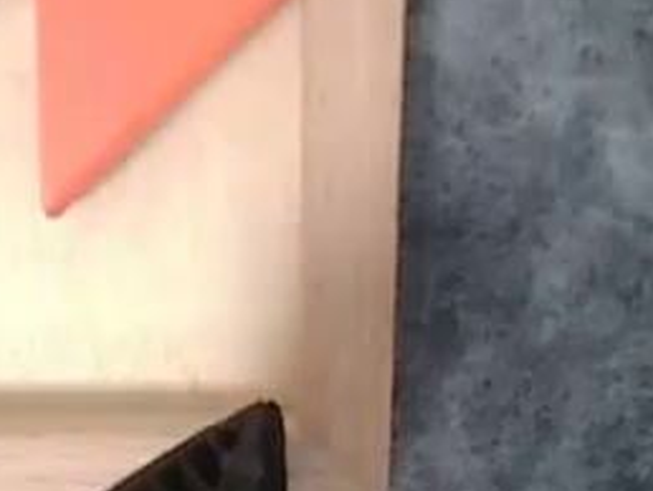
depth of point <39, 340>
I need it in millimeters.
Approximately 126 mm.

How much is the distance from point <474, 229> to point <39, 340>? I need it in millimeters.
Just about 49 mm.

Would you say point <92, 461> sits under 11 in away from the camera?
Yes.

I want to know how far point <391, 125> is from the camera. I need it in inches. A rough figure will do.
Looks like 5 in.

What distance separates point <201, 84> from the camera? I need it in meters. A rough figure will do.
0.12 m from the camera.

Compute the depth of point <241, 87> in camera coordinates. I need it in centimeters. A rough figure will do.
12 cm, roughly.

